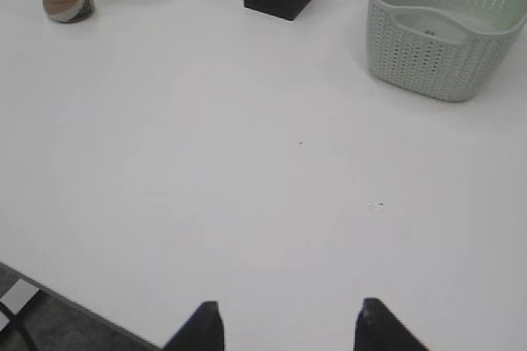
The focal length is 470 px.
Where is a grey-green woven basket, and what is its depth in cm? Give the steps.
Pixel: (443, 44)
Endpoints: (366, 51), (509, 51)
Size in pixels = 509 − 366 = 143 px
True size ≈ 13.7 cm
Distance = focal length × true size / size in pixels = 470 × 13.7 / 143 = 45.0 cm
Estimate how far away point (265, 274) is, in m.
0.38
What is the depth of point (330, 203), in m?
0.42
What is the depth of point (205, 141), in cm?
46.4
